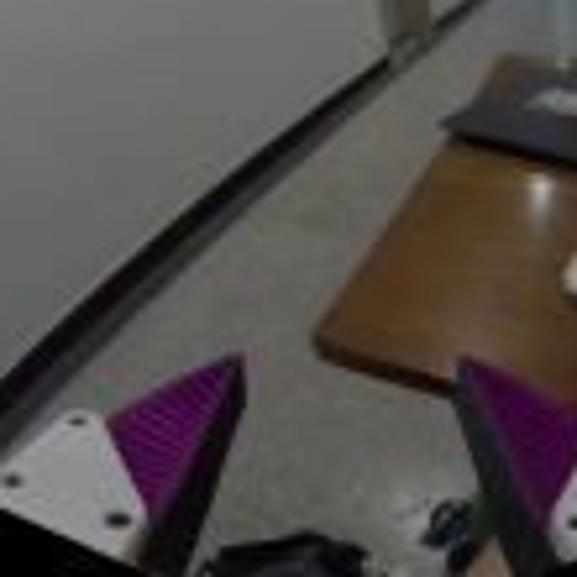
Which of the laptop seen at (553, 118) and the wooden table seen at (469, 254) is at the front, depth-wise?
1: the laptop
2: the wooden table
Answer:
2
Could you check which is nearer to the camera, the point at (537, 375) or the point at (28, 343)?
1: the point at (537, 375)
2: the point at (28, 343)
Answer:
1
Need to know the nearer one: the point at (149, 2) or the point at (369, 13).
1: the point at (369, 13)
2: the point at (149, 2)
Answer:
2
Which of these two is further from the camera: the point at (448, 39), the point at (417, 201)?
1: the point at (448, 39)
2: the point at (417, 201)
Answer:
1
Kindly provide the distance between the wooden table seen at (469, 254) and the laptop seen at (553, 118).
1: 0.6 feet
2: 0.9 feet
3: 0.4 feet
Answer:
2
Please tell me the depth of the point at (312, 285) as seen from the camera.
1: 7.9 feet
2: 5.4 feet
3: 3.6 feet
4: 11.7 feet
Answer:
2
